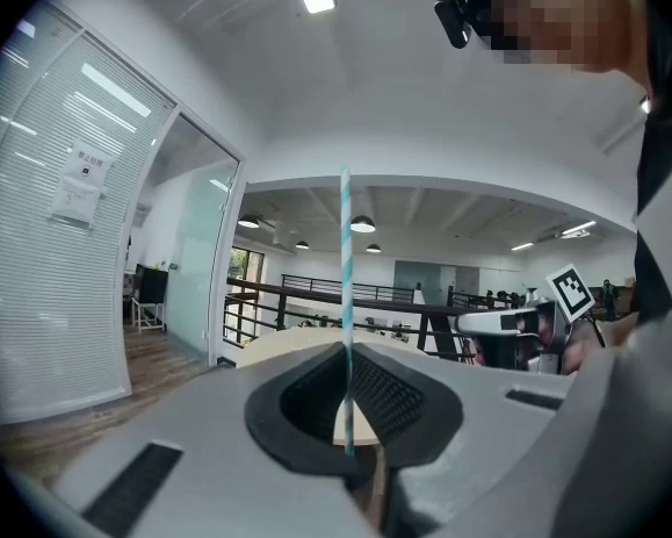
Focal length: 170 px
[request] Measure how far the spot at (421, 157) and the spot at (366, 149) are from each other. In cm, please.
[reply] About 55.7cm.
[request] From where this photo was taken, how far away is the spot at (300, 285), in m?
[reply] About 7.625m.
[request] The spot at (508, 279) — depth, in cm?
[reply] About 545.4cm.
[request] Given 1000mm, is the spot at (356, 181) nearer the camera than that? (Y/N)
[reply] N.
